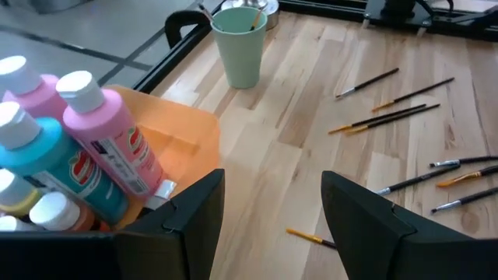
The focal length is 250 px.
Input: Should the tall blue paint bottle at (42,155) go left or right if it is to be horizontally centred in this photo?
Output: right
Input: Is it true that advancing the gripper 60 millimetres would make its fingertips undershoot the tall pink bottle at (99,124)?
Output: Yep.
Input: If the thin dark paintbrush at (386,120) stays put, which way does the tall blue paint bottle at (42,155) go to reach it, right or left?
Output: right
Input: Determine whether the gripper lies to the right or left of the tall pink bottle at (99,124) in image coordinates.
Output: right
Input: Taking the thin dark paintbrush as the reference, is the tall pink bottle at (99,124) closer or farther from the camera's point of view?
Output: closer
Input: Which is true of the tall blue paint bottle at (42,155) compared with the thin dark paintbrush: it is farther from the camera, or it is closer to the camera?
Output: closer
